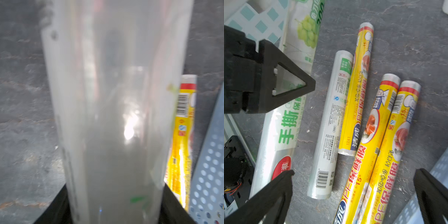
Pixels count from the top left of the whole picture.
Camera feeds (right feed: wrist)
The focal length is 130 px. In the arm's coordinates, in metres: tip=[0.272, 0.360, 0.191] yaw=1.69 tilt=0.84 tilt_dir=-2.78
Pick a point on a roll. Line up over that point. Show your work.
Roll: at (284, 124)
Going straight down, the gripper lands at: (374, 167)
Error right in the image ≈ -0.106 m
Error up in the image ≈ 0.054 m
Image right, in the arm's axes = (cos(yaw), sin(yaw)) = (cos(1.69), sin(1.69)) = (-0.119, 0.993)
Image up, in the arm's axes = (-sin(yaw), cos(yaw)) = (-0.993, -0.119)
Move = error right × image right + error up × image up = -0.106 × (-0.119, 0.993) + 0.054 × (-0.993, -0.119) = (-0.041, -0.112) m
Target = tip + move = (0.272, 0.360) + (-0.041, -0.112) = (0.231, 0.248) m
Length of the move = √((-0.041)² + (-0.112)²) = 0.119 m
Lined up before moving (within 0.02 m)? 0.119 ≥ 0.02, so no
